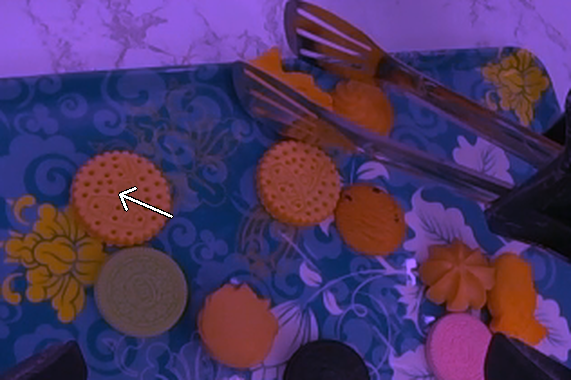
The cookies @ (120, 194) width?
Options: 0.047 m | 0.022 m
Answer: 0.047 m
